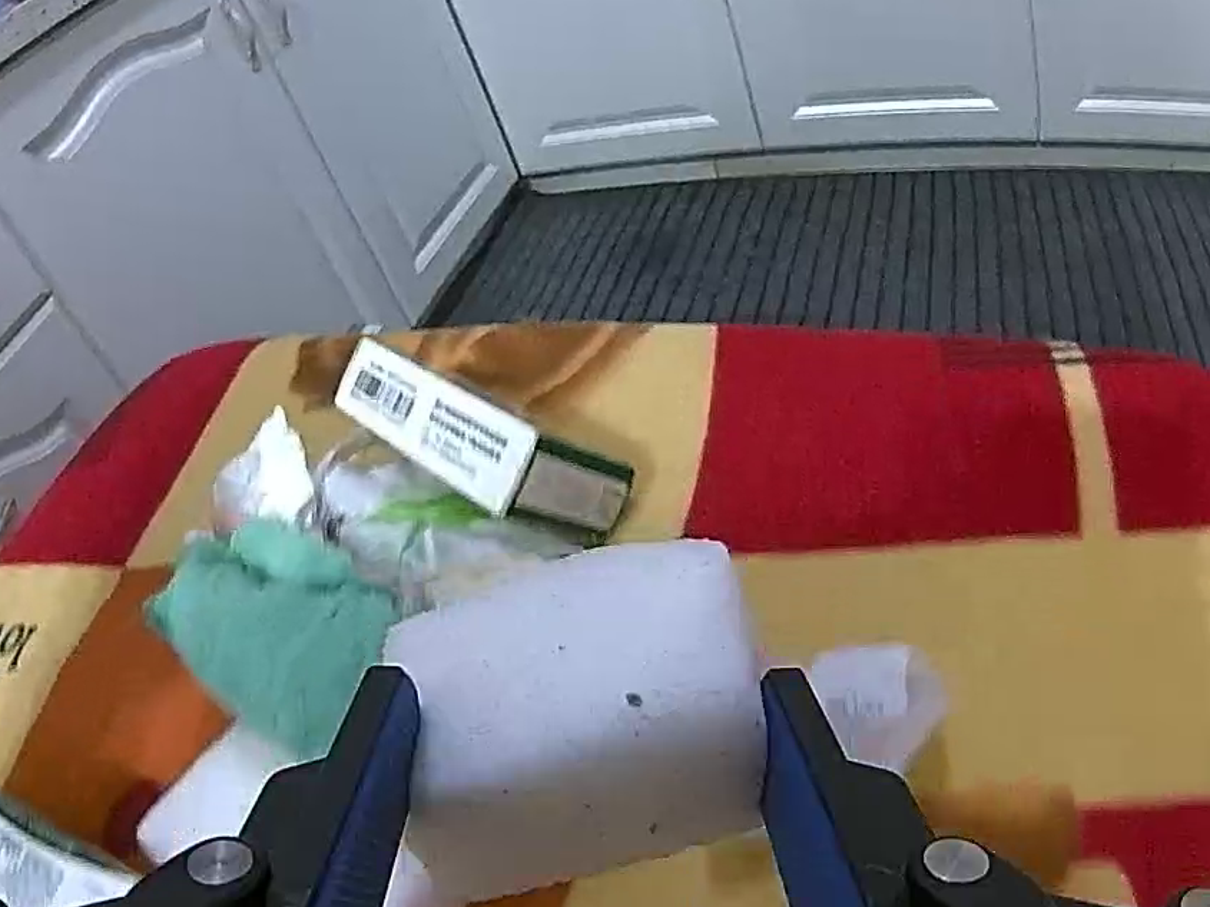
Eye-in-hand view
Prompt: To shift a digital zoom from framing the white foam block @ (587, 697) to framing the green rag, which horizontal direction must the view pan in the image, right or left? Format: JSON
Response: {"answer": "left"}

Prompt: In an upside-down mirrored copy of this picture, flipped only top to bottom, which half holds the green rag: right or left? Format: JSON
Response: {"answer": "left"}

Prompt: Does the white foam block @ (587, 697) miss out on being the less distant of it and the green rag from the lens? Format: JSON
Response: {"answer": "no"}

